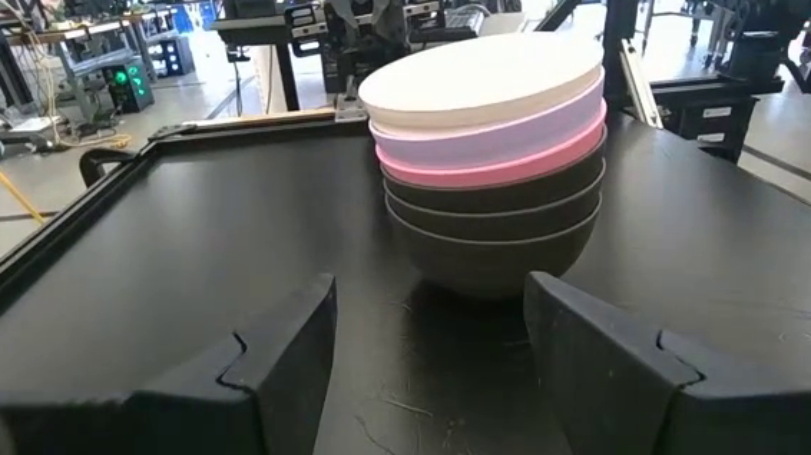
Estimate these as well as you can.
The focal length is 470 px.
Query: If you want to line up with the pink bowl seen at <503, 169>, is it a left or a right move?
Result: Right.
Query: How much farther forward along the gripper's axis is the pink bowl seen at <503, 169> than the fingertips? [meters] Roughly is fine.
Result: Approximately 0.15 m.
